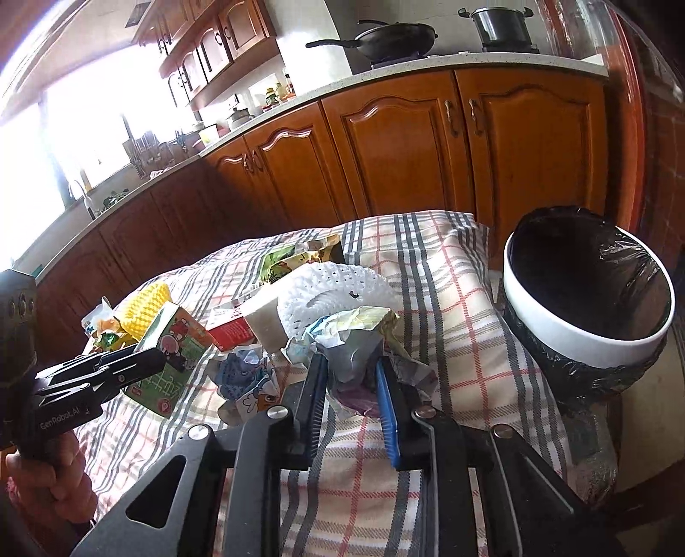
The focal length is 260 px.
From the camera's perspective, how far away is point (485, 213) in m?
0.689

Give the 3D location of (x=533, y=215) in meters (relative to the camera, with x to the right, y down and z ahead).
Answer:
(0.196, -0.082, 0.216)

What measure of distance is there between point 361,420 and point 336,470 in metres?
0.036

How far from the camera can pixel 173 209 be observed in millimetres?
1062

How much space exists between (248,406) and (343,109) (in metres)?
0.825

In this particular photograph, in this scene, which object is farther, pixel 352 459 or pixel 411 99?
pixel 411 99

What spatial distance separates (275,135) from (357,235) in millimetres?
783

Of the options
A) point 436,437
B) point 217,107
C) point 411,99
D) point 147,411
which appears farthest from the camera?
point 217,107

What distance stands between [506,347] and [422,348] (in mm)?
61

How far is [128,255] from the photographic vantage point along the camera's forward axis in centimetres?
91.7

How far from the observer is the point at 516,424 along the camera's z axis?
0.115 m

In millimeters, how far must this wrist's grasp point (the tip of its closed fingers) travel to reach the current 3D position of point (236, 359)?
92

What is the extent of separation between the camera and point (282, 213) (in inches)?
43.99

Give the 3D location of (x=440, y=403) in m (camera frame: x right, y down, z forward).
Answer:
(0.056, 0.066, 0.142)

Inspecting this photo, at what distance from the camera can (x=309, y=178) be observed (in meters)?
0.921

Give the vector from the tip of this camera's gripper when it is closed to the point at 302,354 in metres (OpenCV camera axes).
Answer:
(-0.024, -0.005, 0.002)

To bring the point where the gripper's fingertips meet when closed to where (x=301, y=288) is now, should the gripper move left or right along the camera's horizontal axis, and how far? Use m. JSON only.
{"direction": "left", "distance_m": 0.031}

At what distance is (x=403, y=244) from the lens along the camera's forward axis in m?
0.296

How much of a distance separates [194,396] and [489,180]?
79.9cm

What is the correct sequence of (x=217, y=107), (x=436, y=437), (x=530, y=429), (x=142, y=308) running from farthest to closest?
(x=217, y=107), (x=142, y=308), (x=530, y=429), (x=436, y=437)

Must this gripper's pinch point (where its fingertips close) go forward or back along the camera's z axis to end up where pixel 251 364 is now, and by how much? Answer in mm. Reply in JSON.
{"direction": "forward", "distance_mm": 46}

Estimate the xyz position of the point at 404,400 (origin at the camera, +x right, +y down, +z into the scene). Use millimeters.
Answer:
(20, 38, 86)

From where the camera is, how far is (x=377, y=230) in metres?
0.334

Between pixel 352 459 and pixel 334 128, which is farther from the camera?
pixel 334 128

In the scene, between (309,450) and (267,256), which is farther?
(267,256)

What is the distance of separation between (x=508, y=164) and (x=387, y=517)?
2.534ft

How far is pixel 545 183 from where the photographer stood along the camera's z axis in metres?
0.521
